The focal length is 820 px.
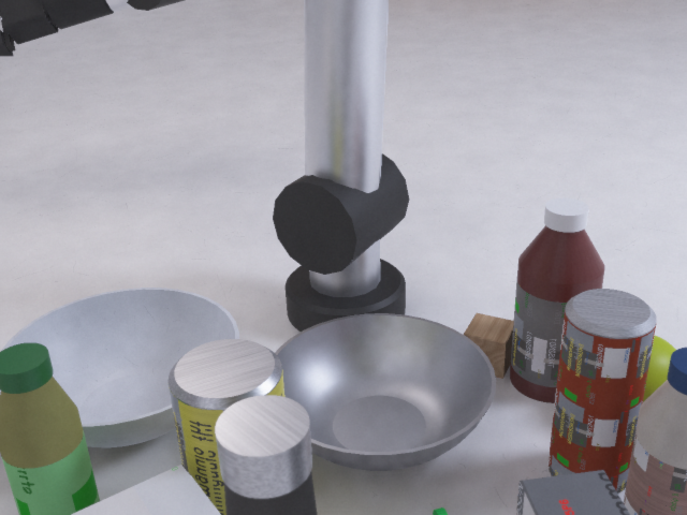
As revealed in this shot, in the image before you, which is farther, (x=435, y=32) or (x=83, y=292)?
(x=435, y=32)

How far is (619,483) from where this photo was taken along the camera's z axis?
530mm

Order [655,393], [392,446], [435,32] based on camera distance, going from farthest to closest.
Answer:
[435,32]
[392,446]
[655,393]

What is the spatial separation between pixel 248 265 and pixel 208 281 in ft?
0.156

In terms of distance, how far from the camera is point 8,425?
17.68 inches

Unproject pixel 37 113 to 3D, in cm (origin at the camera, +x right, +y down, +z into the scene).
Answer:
(-49.1, -23.1, 131.1)

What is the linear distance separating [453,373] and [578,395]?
0.441ft

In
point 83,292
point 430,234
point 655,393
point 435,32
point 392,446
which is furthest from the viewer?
point 435,32

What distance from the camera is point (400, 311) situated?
723mm

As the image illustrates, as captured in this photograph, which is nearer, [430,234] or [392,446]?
[392,446]

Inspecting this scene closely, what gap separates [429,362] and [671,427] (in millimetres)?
223

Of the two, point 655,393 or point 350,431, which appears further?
point 350,431

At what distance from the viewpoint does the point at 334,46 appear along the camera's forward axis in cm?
60.0

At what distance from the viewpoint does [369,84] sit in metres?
0.620

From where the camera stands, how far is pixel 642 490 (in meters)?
0.474

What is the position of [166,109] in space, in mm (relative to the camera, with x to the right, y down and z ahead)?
(-281, -235, 1303)

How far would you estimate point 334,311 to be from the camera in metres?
0.690

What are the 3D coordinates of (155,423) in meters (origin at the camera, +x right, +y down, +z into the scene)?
(-0.127, 0.112, 0.551)

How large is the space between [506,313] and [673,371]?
0.297 meters

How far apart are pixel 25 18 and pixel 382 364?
1.792 feet

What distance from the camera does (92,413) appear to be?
628mm

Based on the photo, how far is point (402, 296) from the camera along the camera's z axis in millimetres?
718

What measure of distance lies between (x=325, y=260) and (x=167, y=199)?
0.381 metres
